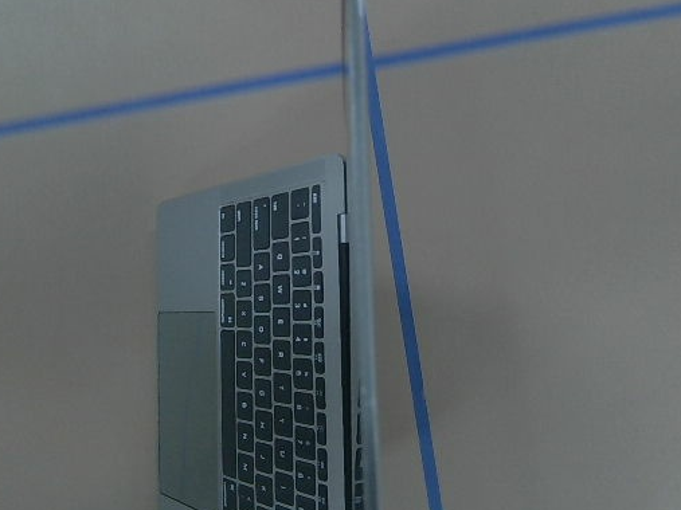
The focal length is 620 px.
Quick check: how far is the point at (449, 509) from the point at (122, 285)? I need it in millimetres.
311 millimetres

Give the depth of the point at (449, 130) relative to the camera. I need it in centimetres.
48.3 centimetres

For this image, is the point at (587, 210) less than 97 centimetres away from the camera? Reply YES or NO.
YES

